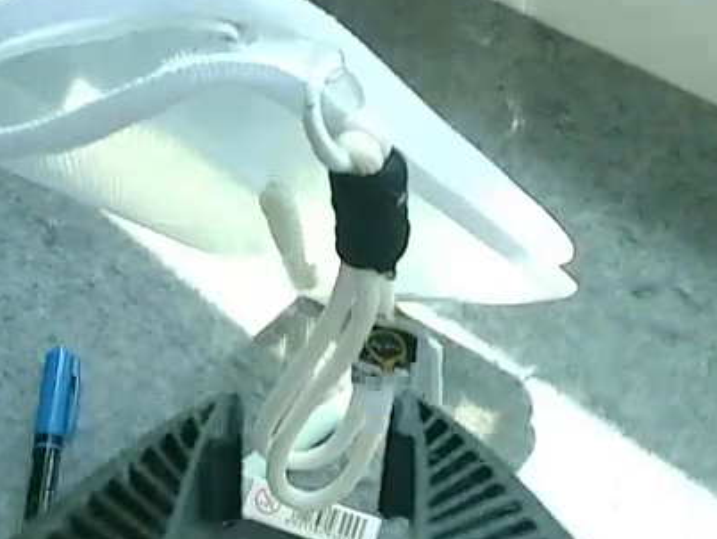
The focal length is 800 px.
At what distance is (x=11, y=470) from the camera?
0.322 metres

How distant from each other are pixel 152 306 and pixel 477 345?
15.0 centimetres

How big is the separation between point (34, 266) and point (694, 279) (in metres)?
0.314

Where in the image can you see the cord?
[337,352]

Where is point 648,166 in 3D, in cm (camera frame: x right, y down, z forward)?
(15.1, -5.4, 43.4)

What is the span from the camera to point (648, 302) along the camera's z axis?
386mm

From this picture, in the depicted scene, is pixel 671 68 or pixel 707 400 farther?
pixel 671 68

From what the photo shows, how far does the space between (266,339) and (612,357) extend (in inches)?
6.08

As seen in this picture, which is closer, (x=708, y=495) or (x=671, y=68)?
(x=708, y=495)

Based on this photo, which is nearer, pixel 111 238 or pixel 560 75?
pixel 111 238

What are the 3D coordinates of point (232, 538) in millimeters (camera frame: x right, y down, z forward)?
(-49, 104, 312)

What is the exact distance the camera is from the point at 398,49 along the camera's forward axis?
0.478 metres

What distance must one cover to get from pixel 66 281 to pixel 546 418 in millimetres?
227

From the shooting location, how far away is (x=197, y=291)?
1.231 ft

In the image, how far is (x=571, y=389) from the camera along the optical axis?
0.358m

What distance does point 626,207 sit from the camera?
1.371ft

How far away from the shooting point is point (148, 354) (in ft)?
1.164

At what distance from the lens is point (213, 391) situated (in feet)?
1.135
